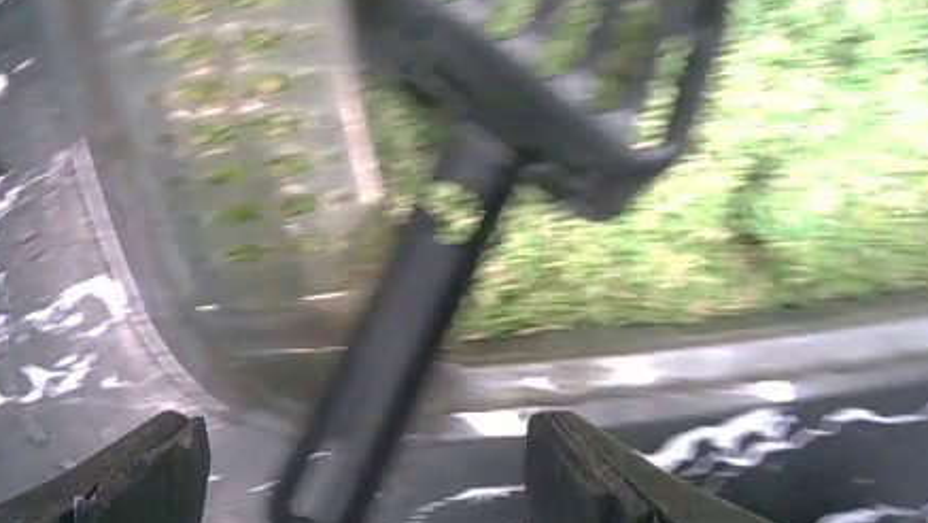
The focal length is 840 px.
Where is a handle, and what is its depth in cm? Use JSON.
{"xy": [328, 483], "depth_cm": 18.2}
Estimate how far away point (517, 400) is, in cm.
20.8
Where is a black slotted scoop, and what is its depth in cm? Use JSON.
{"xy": [540, 5], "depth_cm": 20.2}
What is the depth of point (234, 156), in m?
0.203
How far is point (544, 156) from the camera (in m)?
0.214
